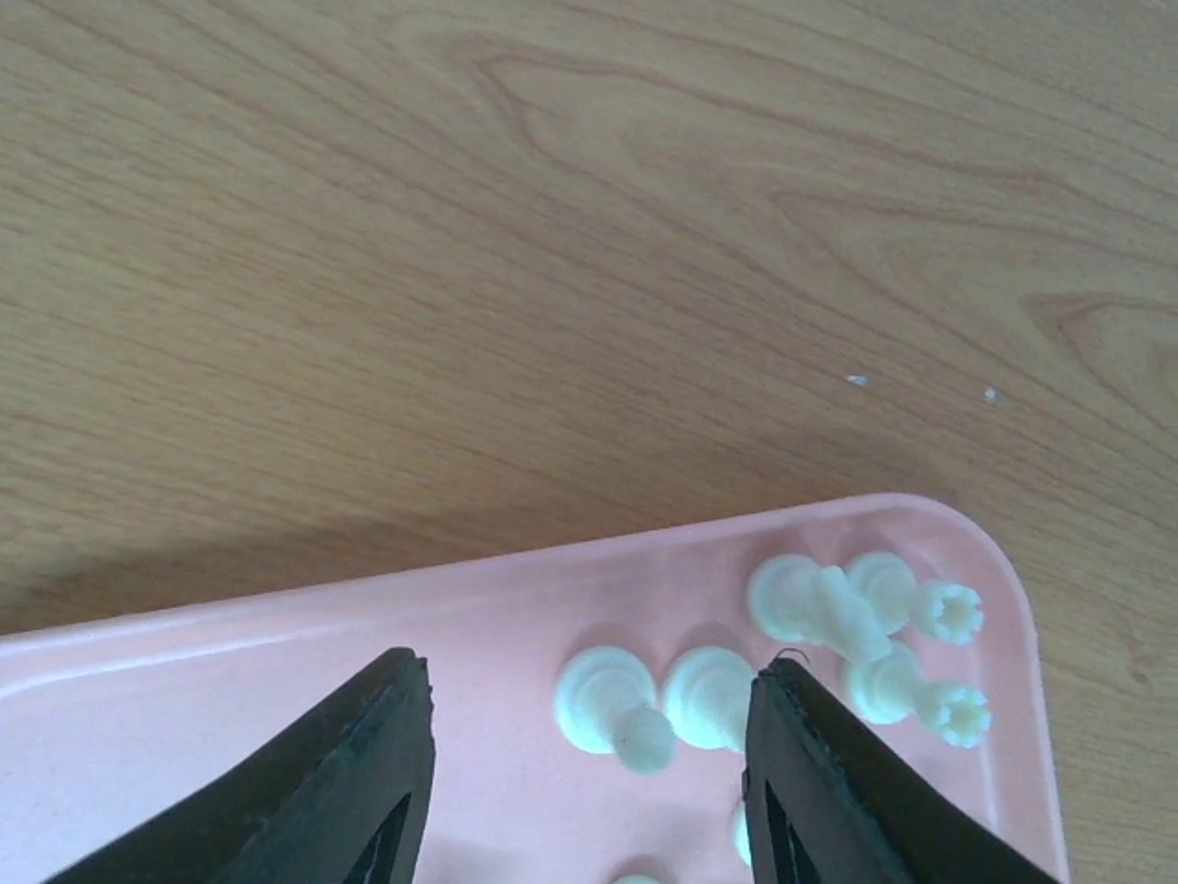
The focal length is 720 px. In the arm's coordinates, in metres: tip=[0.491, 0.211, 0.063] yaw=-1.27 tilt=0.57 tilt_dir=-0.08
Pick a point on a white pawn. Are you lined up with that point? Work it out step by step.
White pawn: at (608, 695)
Going straight down, the gripper lands at: (544, 633)
Offset right in the picture ≈ 0.011 m
Offset up in the picture ≈ -0.011 m
Picture right, in the arm's axes = (cos(yaw), sin(yaw)) = (cos(-1.27), sin(-1.27)) = (0.296, -0.955)
Picture up, in the arm's axes = (-sin(yaw), cos(yaw)) = (0.955, 0.296)
Move = offset right × picture right + offset up × picture up = 0.011 × (0.296, -0.955) + (-0.011) × (0.955, 0.296) = (-0.007, -0.014) m
New position = tip + move = (0.491, 0.211) + (-0.007, -0.014) = (0.484, 0.197) m
Length of the move = √((-0.007)² + (-0.014)²) = 0.016 m
Lined up (within 0.02 m)? 0.016 < 0.02, so yes
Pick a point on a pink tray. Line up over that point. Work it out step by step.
Pink tray: at (129, 709)
Going straight down, the gripper lands at: (544, 633)
Offset right in the picture ≈ -0.072 m
Offset up in the picture ≈ -0.011 m
Picture right, in the arm's axes = (cos(yaw), sin(yaw)) = (cos(-1.27), sin(-1.27)) = (0.296, -0.955)
Picture up, in the arm's axes = (-sin(yaw), cos(yaw)) = (0.955, 0.296)
Move = offset right × picture right + offset up × picture up = -0.072 × (0.296, -0.955) + (-0.011) × (0.955, 0.296) = (-0.032, 0.066) m
New position = tip + move = (0.491, 0.211) + (-0.032, 0.066) = (0.459, 0.277) m
Length of the move = √((-0.032)² + 0.066²) = 0.073 m
Lined up to begin with (within 0.02 m)? 0.073 ≥ 0.02, so no
